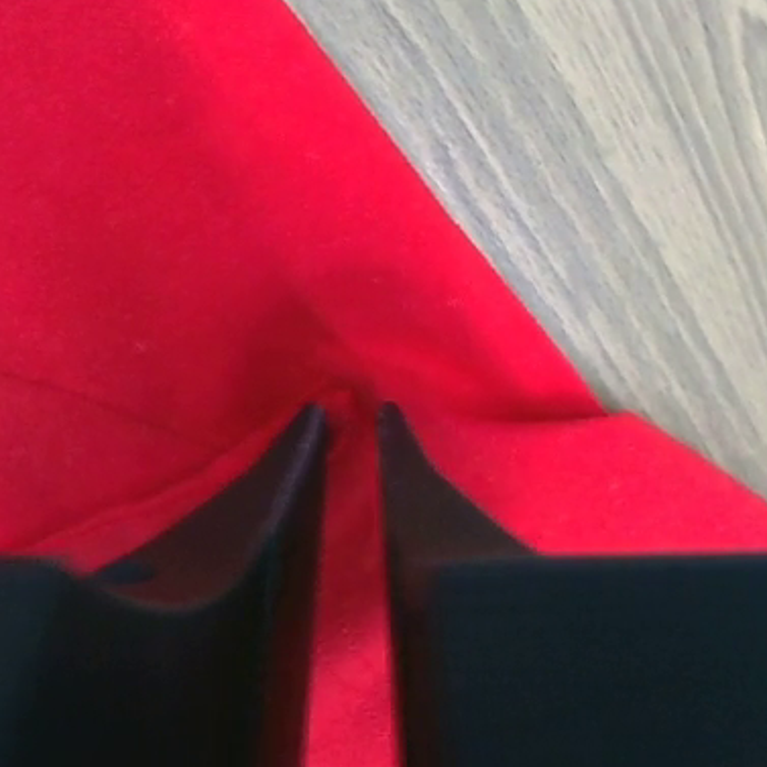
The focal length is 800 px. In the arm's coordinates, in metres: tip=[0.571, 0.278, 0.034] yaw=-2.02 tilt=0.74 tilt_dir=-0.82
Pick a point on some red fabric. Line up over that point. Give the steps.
Red fabric: at (70, 218)
Going straight down, the gripper lands at: (338, 411)
Offset right in the picture ≈ -0.046 m
Offset up in the picture ≈ 0.039 m
Picture right, in the arm's axes = (cos(yaw), sin(yaw)) = (cos(-2.02), sin(-2.02)) = (-0.434, -0.901)
Picture up, in the arm's axes = (-sin(yaw), cos(yaw)) = (0.901, -0.434)
Move = offset right × picture right + offset up × picture up = -0.046 × (-0.434, -0.901) + 0.039 × (0.901, -0.434) = (0.055, 0.025) m
Target = tip + move = (0.571, 0.278) + (0.055, 0.025) = (0.626, 0.303) m
Length of the move = √(0.055² + 0.025²) = 0.060 m
Lined up to begin with (within 0.02 m)? 0.060 ≥ 0.02, so no
